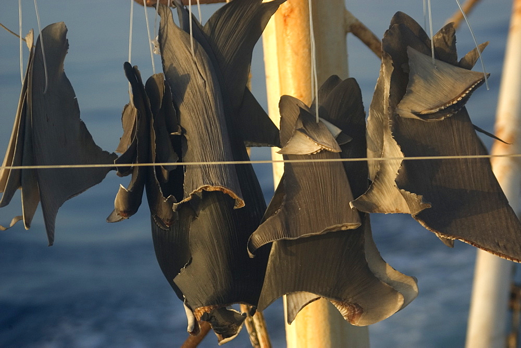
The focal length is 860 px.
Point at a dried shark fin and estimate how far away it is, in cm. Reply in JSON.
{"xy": [350, 248], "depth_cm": 132.3}
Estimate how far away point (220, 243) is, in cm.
133.7
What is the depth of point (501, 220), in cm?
126.6
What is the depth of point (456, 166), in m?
1.28
